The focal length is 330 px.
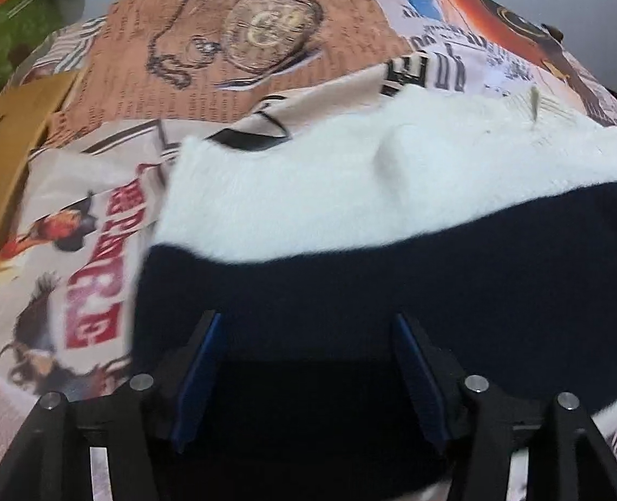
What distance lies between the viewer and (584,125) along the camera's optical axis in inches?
7.55

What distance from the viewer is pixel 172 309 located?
0.114 meters

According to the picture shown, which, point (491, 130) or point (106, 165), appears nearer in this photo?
point (491, 130)

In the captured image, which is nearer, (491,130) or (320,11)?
(491,130)

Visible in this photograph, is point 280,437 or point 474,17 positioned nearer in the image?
point 280,437

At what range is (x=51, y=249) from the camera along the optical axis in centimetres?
19.1

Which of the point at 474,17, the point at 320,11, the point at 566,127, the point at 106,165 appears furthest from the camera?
the point at 474,17

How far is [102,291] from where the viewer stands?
162mm

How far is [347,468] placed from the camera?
9.3 cm

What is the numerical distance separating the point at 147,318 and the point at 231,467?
0.062m

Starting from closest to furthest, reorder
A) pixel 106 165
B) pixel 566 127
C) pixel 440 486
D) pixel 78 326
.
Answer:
pixel 440 486 → pixel 78 326 → pixel 566 127 → pixel 106 165

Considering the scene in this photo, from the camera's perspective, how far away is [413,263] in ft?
0.399

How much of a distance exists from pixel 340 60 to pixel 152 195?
0.722ft

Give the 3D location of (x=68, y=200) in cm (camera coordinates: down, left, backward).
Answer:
(-3.9, 19.9, -22.1)

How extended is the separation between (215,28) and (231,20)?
23 mm

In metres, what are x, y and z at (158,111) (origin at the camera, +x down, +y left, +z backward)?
(-0.136, 0.150, -0.286)

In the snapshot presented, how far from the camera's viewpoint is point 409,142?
0.156 meters

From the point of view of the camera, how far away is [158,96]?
292 millimetres

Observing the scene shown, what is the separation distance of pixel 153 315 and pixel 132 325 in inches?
0.40

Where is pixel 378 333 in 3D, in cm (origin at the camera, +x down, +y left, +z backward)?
(2.8, -2.4, -11.0)

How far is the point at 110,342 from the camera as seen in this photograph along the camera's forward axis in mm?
148

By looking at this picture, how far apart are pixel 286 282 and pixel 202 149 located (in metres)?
0.083

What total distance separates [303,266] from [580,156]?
0.226m
